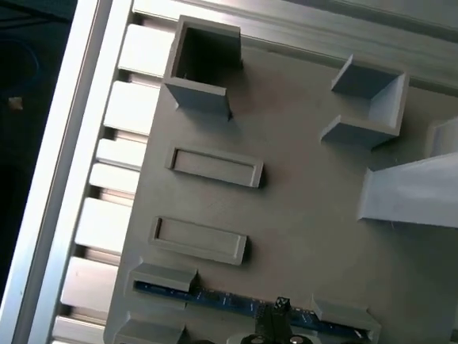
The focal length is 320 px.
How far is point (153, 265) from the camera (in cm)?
19.5
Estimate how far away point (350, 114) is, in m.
0.200
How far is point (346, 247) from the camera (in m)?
0.199
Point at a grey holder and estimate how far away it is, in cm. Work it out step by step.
Position in the image: (372, 89)
Endpoints: (357, 144), (375, 64)
Size in pixels = √((375 - 357)² + (144 - 64)²) = 82 px
True size ≈ 4.6 cm
Depth = focal length × true size / size in pixels = 320 × 4.6 / 82 = 18.0 cm
